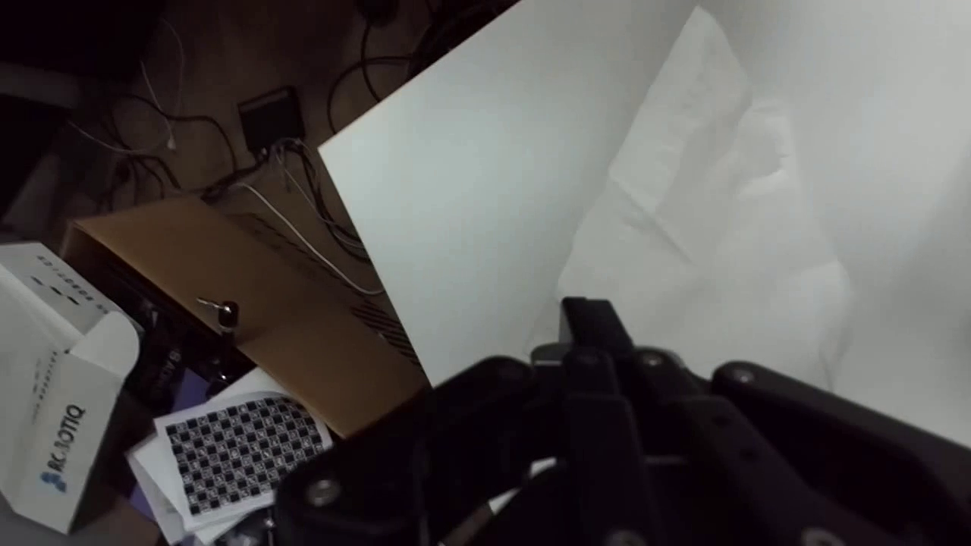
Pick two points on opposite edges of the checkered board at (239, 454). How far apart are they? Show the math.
True size: about 26.3 cm
Endpoints: (179, 473), (318, 430)
Size in pixels = sqrt((318 - 179)^2 + (473 - 430)^2) = 145 px
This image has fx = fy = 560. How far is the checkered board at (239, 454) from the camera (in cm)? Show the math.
Depth = focal length * true size / size in pixels = 560 * 26.3 / 145 = 101.6 cm
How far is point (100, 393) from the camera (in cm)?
102.3
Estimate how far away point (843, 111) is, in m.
0.422
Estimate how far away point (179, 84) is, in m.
1.624
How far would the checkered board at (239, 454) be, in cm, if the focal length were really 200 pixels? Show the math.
Depth = focal length * true size / size in pixels = 200 * 26.3 / 145 = 36.3 cm
